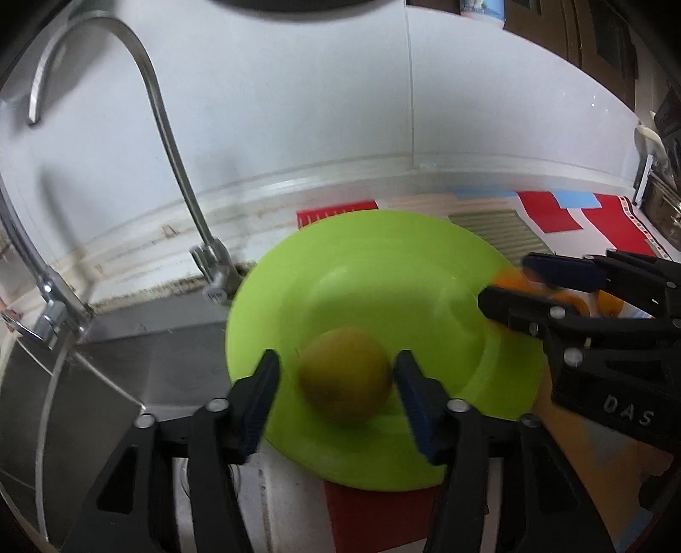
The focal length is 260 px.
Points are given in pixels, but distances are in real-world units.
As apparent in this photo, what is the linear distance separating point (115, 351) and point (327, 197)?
302 millimetres

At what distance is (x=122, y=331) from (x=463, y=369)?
343mm

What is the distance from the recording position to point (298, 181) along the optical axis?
26.7cm

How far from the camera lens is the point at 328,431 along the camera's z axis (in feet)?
0.39

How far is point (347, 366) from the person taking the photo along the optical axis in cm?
8.9

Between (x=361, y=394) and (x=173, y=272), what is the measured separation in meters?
0.28

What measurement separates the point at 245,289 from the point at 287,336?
4.9 cm

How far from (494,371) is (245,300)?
0.17 metres

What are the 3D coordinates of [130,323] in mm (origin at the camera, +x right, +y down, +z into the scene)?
(-241, 41, 234)

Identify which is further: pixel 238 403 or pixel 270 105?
pixel 270 105

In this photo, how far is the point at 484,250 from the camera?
0.19 meters

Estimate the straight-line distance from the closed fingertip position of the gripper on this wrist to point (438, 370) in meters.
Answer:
0.07

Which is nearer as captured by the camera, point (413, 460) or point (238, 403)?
point (238, 403)

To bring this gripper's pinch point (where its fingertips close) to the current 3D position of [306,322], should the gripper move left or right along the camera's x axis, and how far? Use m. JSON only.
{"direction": "left", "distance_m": 0.021}

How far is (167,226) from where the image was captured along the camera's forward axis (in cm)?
26.4

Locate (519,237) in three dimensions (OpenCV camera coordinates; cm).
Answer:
(20.1, -5.7, 23.4)

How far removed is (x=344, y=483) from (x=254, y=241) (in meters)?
0.25

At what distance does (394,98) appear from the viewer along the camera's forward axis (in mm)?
215

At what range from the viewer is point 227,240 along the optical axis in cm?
28.1

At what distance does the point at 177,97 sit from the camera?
0.17 meters

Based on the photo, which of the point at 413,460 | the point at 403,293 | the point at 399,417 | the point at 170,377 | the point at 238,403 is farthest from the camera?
the point at 170,377

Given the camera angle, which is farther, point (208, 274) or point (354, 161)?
point (354, 161)

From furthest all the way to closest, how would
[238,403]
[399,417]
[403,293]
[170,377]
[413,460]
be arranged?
[170,377], [403,293], [399,417], [413,460], [238,403]

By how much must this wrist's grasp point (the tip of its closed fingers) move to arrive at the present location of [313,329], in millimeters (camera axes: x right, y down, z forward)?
(-16, -7, 45)

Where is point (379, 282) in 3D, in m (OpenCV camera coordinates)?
(0.032, -0.005, 0.197)

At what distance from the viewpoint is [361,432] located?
12.0cm

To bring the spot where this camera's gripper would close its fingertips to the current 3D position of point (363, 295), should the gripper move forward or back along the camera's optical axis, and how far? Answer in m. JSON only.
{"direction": "forward", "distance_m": 0.061}
